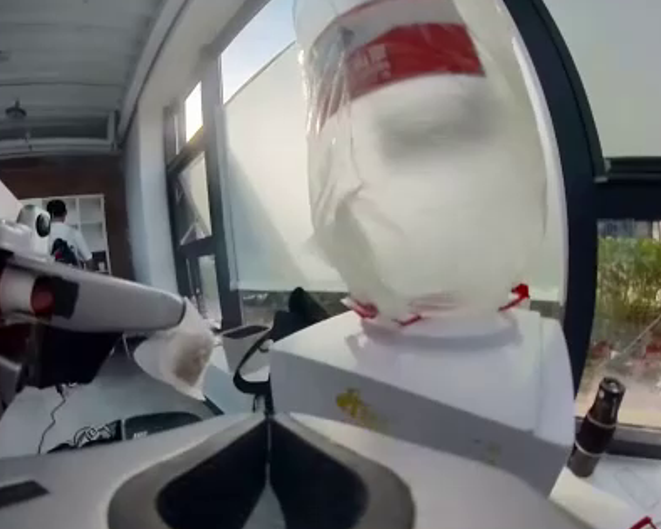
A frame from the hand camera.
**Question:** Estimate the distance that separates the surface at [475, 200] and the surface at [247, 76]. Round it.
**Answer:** ~175 centimetres

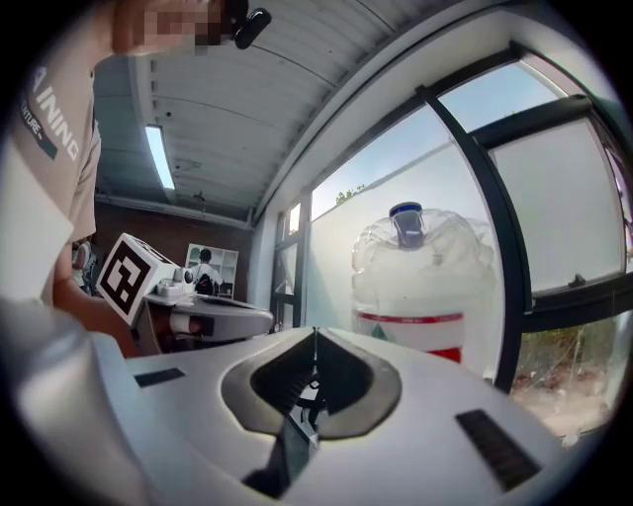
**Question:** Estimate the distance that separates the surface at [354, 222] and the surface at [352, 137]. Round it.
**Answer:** ~88 centimetres

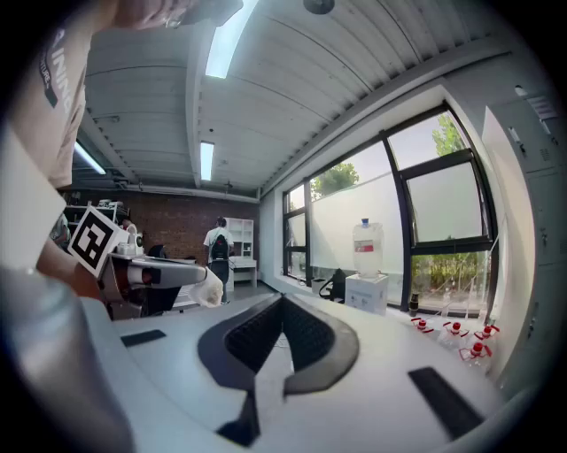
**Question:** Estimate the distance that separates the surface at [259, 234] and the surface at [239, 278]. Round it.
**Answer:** ~141 centimetres

